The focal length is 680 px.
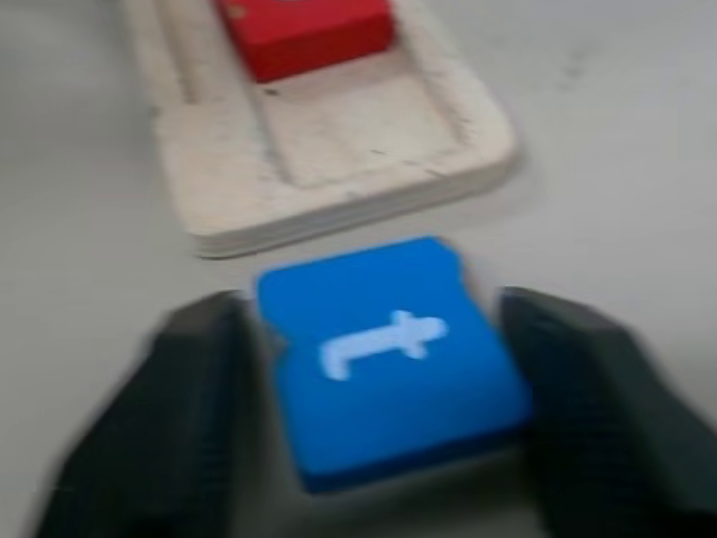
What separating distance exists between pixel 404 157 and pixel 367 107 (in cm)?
1.6

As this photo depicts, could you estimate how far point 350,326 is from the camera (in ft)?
0.323

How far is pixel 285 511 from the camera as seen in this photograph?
0.296ft

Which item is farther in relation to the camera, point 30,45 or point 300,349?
point 30,45

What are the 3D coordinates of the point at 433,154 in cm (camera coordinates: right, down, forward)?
(1.4, -2.1, 12.5)

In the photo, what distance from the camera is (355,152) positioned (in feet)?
0.417

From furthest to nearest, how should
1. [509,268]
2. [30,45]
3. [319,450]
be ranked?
[30,45] → [509,268] → [319,450]

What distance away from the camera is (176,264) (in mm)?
118

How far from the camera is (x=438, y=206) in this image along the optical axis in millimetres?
121

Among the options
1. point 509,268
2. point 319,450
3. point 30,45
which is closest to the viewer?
point 319,450

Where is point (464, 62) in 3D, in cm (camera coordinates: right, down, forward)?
(2.1, -4.1, 13.6)

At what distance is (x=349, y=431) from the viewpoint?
0.089 meters

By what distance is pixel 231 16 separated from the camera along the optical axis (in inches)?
5.21

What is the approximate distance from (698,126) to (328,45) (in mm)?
74

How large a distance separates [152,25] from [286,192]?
2.15 inches

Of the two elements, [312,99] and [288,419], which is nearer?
[288,419]

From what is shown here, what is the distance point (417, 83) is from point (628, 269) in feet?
0.178

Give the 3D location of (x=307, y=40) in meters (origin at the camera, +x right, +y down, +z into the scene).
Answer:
(-0.010, -0.045, 0.131)

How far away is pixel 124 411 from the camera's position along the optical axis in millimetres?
72

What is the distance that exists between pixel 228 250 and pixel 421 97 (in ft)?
0.164

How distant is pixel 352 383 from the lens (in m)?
0.093
